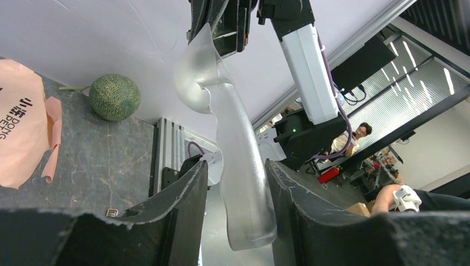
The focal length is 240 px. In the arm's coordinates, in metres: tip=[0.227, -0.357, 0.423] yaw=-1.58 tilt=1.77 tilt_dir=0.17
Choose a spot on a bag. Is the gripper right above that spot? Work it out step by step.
Bag: pixel (30, 113)
Spot straight below the gripper: (236, 163)
Gap right in the picture ≈ -0.167 m
Gap up in the picture ≈ 0.158 m
Picture right, in the arm's axes = (cos(yaw), sin(yaw)) = (cos(-1.58), sin(-1.58)) = (-0.009, -1.000)
Picture up, in the arm's axes = (-sin(yaw), cos(yaw)) = (1.000, -0.009)
Move = gap right × picture right + gap up × picture up = -0.167 × (-0.009, -1.000) + 0.158 × (1.000, -0.009) = (0.160, 0.166) m
Target = tip + move = (0.227, -0.357) + (0.160, 0.166) = (0.387, -0.191) m
Length of the move = √(0.160² + 0.166²) = 0.231 m
Lined up (within 0.02 m)? 0.231 ≥ 0.02, so no
